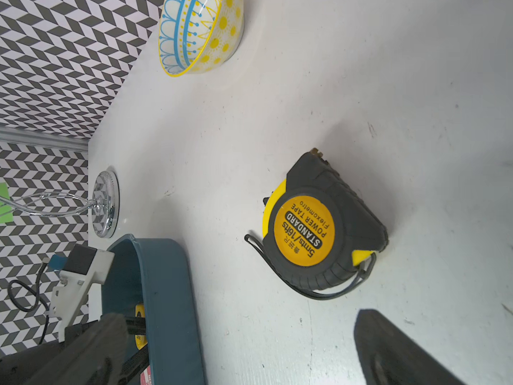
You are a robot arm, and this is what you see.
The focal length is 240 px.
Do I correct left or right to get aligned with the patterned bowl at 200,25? left
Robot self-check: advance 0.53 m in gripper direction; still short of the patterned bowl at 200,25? no
